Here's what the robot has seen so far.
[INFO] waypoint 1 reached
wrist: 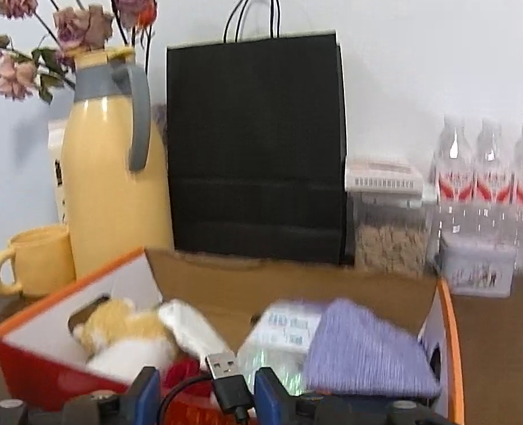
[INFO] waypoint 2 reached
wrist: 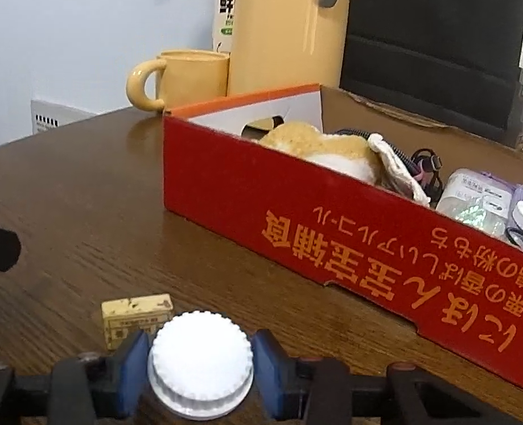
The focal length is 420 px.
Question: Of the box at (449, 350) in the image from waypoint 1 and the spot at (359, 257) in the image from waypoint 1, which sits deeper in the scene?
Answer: the spot at (359, 257) in the image from waypoint 1

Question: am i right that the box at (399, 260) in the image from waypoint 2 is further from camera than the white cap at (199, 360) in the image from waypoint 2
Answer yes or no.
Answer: yes

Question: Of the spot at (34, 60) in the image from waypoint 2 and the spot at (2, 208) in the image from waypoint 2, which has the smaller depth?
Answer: the spot at (2, 208) in the image from waypoint 2

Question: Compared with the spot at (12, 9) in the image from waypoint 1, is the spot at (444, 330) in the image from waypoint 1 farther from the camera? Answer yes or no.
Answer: no

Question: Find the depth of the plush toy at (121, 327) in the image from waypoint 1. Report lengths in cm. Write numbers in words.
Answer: thirty-three centimetres

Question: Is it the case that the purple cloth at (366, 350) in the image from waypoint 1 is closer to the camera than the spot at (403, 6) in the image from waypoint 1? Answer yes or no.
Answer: yes

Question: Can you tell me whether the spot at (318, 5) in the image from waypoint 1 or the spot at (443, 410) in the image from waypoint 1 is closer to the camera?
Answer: the spot at (443, 410) in the image from waypoint 1

